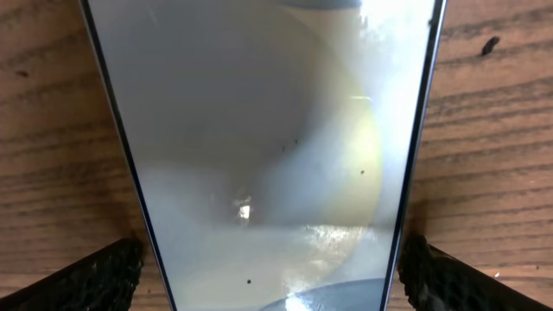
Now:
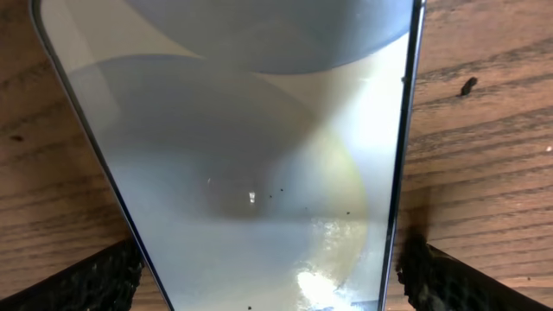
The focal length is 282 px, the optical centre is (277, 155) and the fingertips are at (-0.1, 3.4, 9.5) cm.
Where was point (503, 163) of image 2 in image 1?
[519, 134]
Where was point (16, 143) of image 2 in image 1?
[22, 79]
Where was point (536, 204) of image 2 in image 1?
[548, 181]
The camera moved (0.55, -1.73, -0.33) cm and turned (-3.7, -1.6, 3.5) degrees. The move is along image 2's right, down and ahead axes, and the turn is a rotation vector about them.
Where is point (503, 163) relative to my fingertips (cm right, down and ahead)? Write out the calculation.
Same point in image 1: (519, 134)
Lens distortion: small
With the camera's turn undone = (519, 134) rotated by (3.7, 1.6, -3.5) degrees = (533, 99)
Parallax in y = 99 - 163 = -64 px
Pixels from centre = 99 - 155 = -56 px
Depth = (focal length * move down - pixels from centre * move ahead) / parallax = (282 * (-1.73) - (-56) * (-0.33)) / (-64) = (-487.86 - 18.48) / (-64) = -506.34 / (-64) = 7.9 cm
Right of the camera = (x - centre x) * depth / focal length = (503 - 277) * 7.9 / 282 = 6.3 cm
Down from the camera = (y - centre y) * depth / focal length = (163 - 155) * 7.9 / 282 = 0.2 cm
Offset = (right, down, depth) - fingertips = (6.3, 0.2, 7.9) - (-0.1, 3.4, 9.5) = (6.4, -3.2, -1.6) cm
Between the fingers? no
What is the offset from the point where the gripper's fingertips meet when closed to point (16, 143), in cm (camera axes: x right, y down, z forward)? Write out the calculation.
Same point in image 1: (22, 79)
Lens distortion: small
With the camera's turn undone = (22, 79) rotated by (3.7, 1.6, -3.5) degrees = (27, 77)
Parallax in y = 77 - 143 = -66 px
Pixels from centre = 77 - 155 = -78 px
Depth = (focal length * move down - pixels from centre * move ahead) / parallax = (282 * (-1.73) - (-78) * (-0.33)) / (-66) = (-487.86 - 25.74) / (-66) = -513.6 / (-66) = 7.8 cm
Right of the camera = (x - centre x) * depth / focal length = (16 - 277) * 7.8 / 282 = -7.2 cm
Down from the camera = (y - centre y) * depth / focal length = (143 - 155) * 7.8 / 282 = -0.3 cm
Offset = (right, down, depth) - fingertips = (-7.2, -0.3, 7.8) - (-0.1, 3.4, 9.5) = (-7.1, -3.7, -1.7) cm
Between the fingers? no
